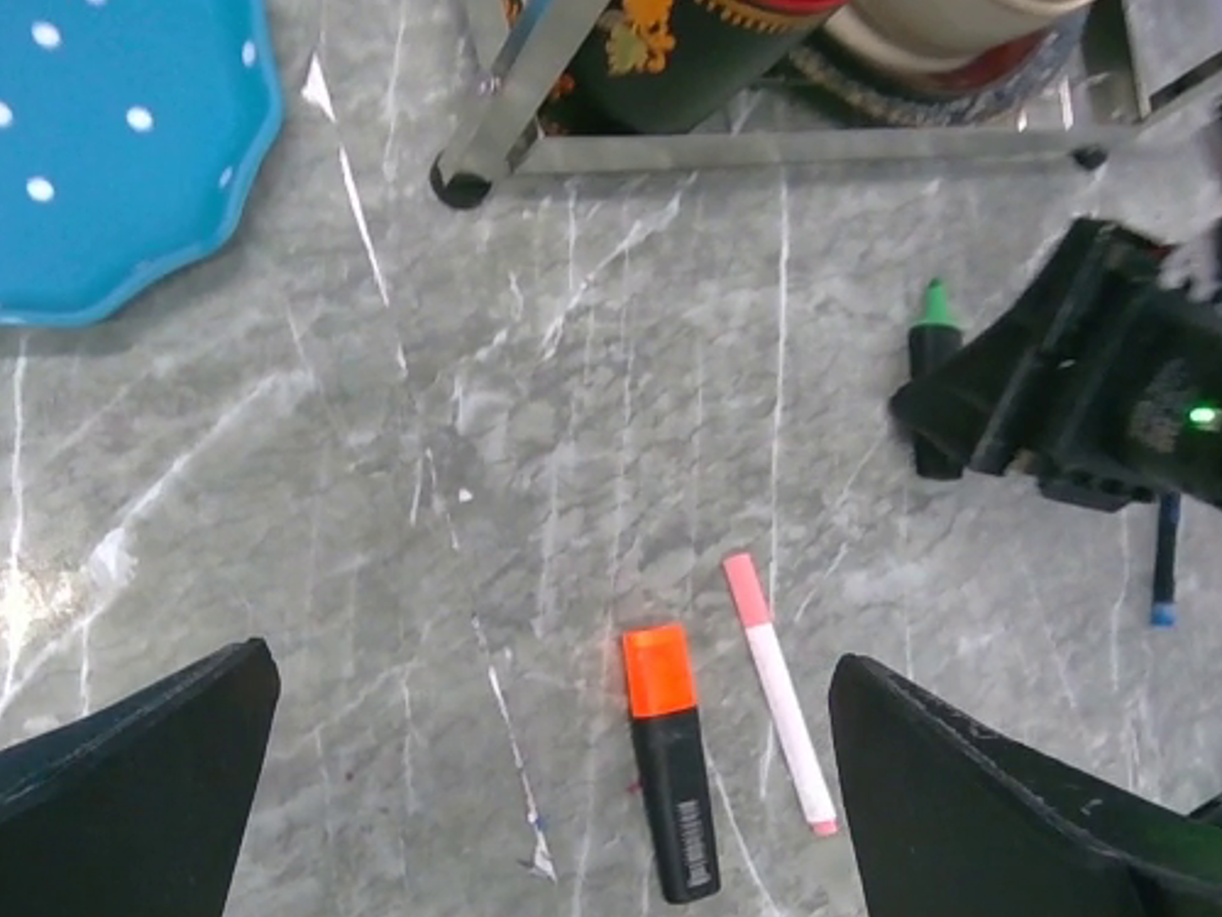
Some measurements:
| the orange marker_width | 26 millimeters. |
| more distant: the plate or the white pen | The white pen. |
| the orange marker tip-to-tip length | 105 millimeters. |
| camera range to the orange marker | 363 millimeters. |
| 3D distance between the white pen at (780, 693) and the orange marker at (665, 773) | 67 millimeters. |
